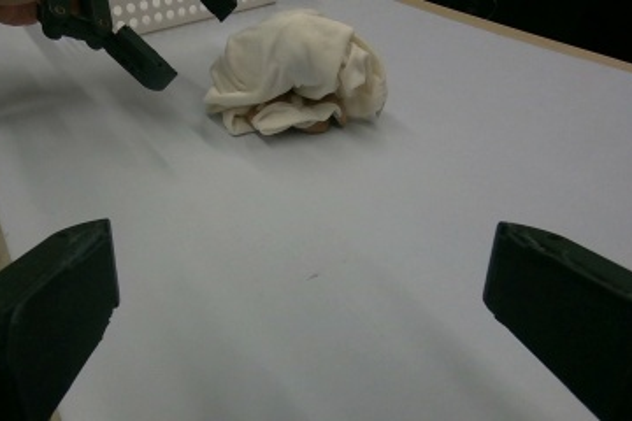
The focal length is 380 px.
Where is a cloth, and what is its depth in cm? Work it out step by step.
Location: (295, 72)
Opposite edges: (212, 74), (382, 68)
Size in pixels = √((382 − 212)² + (74 − 68)²) = 170 px
True size ≈ 11.8 cm
Distance = focal length × true size / size in pixels = 380 × 11.8 / 170 = 26.4 cm
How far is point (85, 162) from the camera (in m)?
0.263
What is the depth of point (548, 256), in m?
0.073
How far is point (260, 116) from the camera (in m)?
0.271
